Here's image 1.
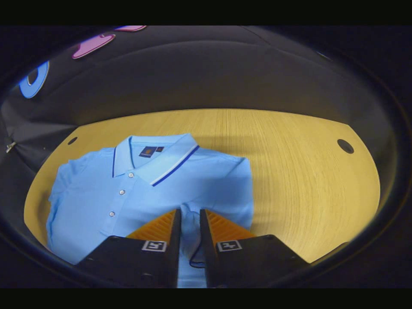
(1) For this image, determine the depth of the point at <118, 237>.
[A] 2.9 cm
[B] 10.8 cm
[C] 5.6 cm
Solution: C
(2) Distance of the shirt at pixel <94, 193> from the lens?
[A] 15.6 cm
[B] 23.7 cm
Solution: A
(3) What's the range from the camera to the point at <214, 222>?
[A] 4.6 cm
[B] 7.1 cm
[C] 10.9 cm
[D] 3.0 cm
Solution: C
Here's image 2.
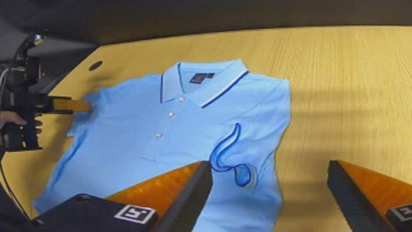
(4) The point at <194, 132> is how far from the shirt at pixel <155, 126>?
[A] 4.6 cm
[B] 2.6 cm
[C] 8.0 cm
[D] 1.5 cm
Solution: C
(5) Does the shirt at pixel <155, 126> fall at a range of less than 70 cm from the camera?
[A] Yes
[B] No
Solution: A
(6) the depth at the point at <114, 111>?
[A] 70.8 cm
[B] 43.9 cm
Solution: B
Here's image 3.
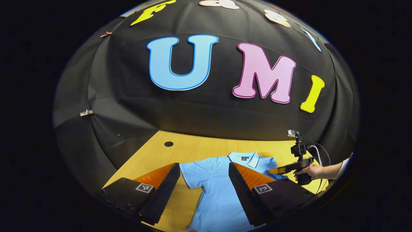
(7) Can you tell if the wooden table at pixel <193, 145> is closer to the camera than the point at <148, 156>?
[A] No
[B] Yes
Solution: A
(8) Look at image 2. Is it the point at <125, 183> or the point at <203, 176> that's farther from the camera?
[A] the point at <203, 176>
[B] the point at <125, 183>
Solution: B
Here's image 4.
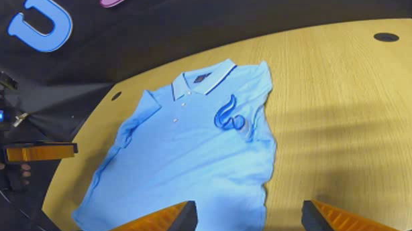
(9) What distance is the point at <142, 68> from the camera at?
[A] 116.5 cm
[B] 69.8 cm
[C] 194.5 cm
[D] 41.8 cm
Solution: B
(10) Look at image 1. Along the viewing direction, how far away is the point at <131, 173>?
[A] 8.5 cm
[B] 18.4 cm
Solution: B
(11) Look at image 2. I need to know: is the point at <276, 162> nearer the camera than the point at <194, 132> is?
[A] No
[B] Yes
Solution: B
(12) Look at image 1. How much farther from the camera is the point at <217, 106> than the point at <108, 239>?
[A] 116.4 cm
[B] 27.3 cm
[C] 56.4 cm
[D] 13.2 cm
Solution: B
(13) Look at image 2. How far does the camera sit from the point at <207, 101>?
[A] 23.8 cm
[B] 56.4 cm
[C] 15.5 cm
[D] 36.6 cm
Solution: D
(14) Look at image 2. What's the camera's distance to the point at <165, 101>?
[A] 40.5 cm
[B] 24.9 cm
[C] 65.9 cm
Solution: A
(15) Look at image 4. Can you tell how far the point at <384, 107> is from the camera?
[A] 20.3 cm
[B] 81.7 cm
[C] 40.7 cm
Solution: A
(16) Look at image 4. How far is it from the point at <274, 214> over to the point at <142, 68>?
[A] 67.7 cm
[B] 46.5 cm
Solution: A
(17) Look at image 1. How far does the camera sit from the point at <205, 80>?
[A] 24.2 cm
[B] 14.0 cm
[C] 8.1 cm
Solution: A
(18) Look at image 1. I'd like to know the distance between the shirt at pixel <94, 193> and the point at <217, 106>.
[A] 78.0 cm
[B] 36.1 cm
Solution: B
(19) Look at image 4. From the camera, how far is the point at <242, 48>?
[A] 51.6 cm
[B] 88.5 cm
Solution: A
